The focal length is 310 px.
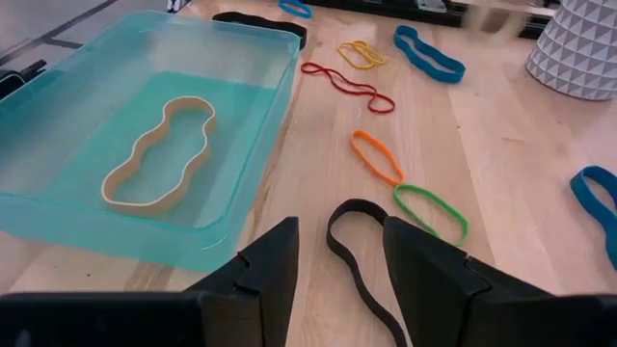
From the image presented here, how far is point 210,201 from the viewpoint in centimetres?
25.6

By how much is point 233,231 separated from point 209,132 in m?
0.13

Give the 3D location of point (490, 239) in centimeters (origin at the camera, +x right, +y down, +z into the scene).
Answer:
(14.8, 5.3, 25.5)

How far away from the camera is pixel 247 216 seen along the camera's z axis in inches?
9.82

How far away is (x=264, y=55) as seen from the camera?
0.35 meters

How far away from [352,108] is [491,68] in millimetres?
254

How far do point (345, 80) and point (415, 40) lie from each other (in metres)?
0.17

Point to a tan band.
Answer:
(159, 155)

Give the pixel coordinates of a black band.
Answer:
(356,245)

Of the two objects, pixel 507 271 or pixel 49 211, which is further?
pixel 507 271

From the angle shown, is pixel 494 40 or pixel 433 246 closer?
pixel 433 246

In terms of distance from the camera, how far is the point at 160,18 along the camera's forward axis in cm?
33.7

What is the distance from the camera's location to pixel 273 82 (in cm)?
37.3

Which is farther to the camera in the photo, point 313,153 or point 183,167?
point 313,153

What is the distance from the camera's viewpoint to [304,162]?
0.974 ft

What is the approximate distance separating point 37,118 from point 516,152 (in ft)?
1.46

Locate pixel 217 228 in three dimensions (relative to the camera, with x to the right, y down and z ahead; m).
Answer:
(-0.054, 0.031, 0.182)

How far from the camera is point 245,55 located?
35.7cm

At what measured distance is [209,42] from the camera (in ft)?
1.15
